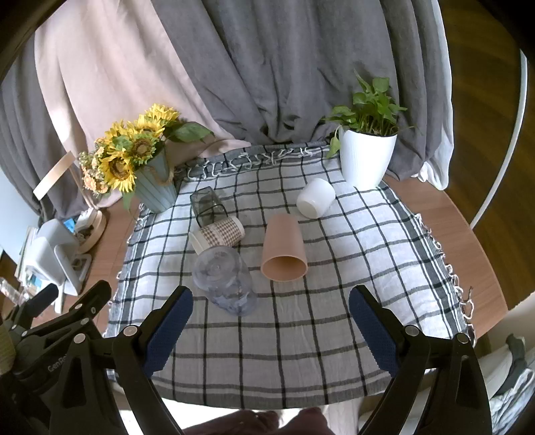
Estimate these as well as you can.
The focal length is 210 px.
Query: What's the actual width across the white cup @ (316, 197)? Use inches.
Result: 2.5 in
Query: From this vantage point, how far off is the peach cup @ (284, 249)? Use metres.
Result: 0.306 m
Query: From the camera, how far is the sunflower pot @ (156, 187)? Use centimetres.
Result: 45.7 cm
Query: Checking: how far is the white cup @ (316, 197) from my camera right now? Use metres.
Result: 0.390 m
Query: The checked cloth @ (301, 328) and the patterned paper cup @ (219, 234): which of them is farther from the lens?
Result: The patterned paper cup
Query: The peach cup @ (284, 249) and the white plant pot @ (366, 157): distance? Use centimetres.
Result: 27.9 cm
